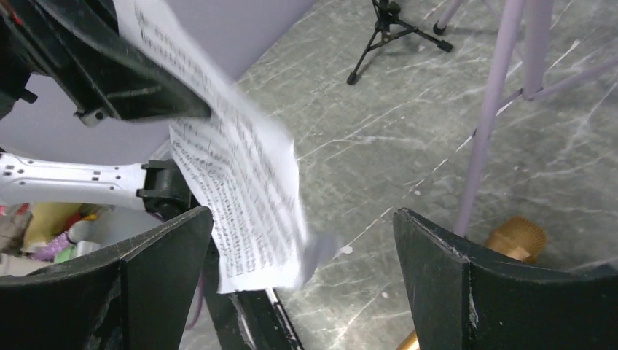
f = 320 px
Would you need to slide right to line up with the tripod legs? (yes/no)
yes
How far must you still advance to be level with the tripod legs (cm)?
~13.9cm
